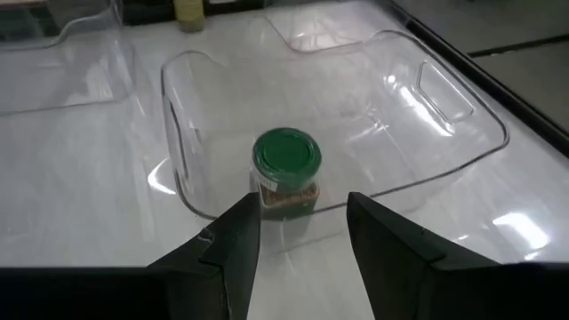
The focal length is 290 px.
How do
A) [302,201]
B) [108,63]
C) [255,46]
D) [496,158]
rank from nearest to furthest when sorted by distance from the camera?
[302,201] < [496,158] < [108,63] < [255,46]

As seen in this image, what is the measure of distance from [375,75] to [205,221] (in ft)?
1.061

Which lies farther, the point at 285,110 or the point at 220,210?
the point at 285,110

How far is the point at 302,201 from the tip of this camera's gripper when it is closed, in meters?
0.078

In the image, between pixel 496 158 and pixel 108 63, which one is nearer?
pixel 496 158

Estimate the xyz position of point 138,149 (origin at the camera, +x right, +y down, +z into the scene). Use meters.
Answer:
(-0.157, -0.010, 0.312)

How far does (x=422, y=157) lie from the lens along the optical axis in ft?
1.120

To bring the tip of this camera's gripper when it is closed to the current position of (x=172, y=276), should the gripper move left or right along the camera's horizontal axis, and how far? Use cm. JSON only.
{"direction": "left", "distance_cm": 2.5}

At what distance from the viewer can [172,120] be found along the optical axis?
342 millimetres

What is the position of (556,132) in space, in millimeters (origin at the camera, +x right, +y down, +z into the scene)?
(356, -35, 373)

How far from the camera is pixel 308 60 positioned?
17.33 inches

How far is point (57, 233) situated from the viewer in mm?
250

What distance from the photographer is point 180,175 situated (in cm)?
29.7

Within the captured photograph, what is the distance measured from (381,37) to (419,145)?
0.244 meters

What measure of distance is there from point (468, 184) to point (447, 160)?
3.6 centimetres

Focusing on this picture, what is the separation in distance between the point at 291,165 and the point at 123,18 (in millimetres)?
434

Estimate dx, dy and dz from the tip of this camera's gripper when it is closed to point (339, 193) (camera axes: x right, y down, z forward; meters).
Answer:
(0.048, 0.017, 0.192)

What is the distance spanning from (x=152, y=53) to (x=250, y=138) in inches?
8.40

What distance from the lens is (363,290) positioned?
245 millimetres

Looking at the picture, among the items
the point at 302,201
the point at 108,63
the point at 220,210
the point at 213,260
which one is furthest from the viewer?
the point at 108,63

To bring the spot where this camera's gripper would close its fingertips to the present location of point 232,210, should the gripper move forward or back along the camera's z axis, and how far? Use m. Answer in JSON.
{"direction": "back", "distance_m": 0.020}

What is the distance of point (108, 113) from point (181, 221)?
0.570ft

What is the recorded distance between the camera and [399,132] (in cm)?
36.3

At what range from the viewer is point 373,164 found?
0.329m

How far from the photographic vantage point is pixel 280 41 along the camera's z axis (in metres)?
0.466

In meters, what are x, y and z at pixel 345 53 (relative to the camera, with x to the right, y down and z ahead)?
(0.099, -0.168, 0.460)

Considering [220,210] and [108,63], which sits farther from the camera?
[108,63]
